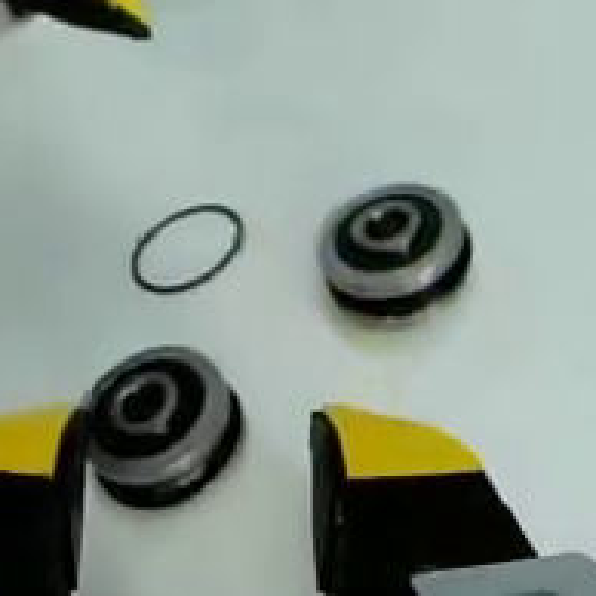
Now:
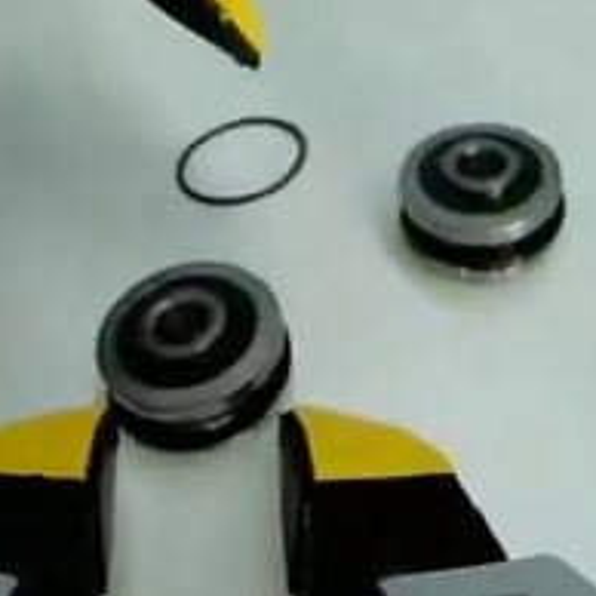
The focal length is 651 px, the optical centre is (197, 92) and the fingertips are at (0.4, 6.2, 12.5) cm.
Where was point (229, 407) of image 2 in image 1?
[190, 467]
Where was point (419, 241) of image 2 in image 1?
[344, 300]
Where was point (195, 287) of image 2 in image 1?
[152, 371]
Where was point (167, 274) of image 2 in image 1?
[129, 363]
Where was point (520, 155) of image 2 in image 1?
[421, 209]
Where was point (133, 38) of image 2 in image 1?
[86, 138]
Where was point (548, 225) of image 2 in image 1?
[456, 266]
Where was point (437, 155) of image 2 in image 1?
[348, 224]
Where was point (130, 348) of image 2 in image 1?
[103, 428]
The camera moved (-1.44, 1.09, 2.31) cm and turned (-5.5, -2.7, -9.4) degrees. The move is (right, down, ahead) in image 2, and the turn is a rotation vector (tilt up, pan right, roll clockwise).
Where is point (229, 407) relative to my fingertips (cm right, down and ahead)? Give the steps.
Same point in image 1: (190, 467)
Lens distortion: too large to triangulate
Depth by eye ≈ 11.8 cm
Right of the camera ≈ 0.6 cm
Down from the camera ≈ 6.2 cm
Offset = (right, down, depth) - fingertips = (0.6, 6.2, 11.8) - (0.4, 6.2, 12.5) = (0.2, 0.0, -0.7) cm
Between the fingers? yes
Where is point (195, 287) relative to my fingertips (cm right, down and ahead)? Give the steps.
Same point in image 1: (152, 371)
Lens distortion: too large to triangulate
Depth by eye ≈ 14.2 cm
Right of the camera ≈ 0.0 cm
Down from the camera ≈ 4.4 cm
Offset = (right, down, depth) - fingertips = (0.0, 4.4, 14.2) - (0.4, 6.2, 12.5) = (-0.4, -1.8, 1.7) cm
Between the fingers? no
